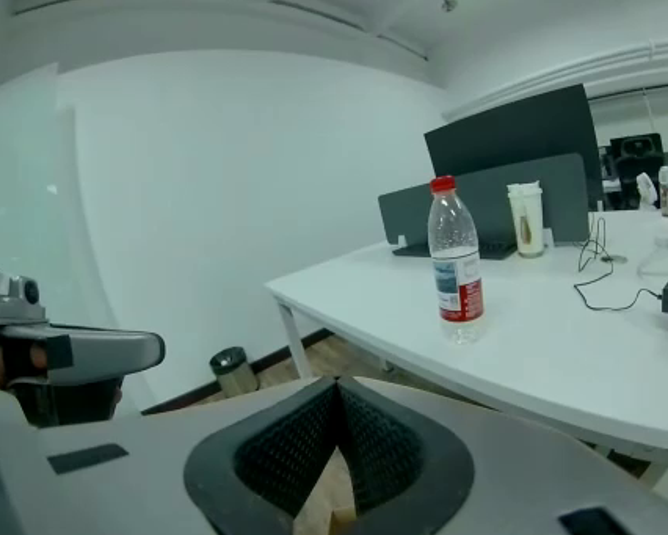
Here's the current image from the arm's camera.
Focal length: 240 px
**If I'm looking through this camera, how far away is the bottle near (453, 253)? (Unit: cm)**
27.3cm

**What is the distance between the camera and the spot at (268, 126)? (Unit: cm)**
159.3cm

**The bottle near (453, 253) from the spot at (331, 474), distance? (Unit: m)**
1.030m

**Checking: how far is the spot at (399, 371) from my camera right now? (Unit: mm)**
1332mm

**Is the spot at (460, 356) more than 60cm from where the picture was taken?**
no

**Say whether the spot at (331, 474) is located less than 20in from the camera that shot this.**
no

